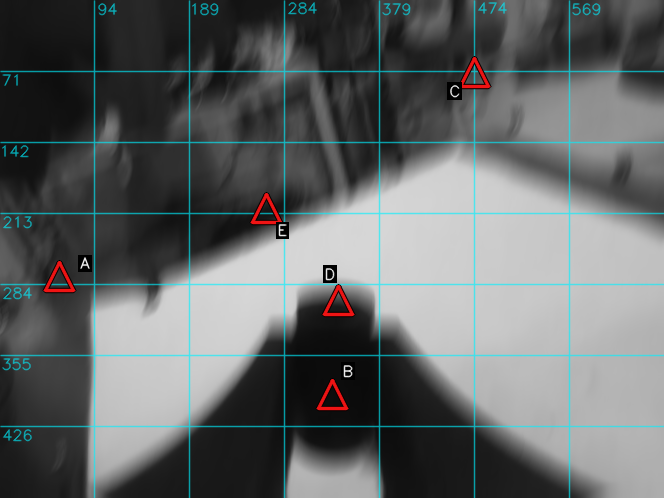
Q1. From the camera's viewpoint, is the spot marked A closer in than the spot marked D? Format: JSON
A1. {"answer": false}

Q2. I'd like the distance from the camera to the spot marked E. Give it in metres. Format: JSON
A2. {"answer_m": 2.18}

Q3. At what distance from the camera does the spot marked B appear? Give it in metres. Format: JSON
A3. {"answer_m": 0.11}

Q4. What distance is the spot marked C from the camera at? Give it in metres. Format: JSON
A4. {"answer_m": 3.33}

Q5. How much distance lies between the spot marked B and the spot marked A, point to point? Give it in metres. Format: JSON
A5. {"answer_m": 2.98}

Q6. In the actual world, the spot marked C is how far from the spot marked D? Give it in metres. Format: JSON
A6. {"answer_m": 3.49}

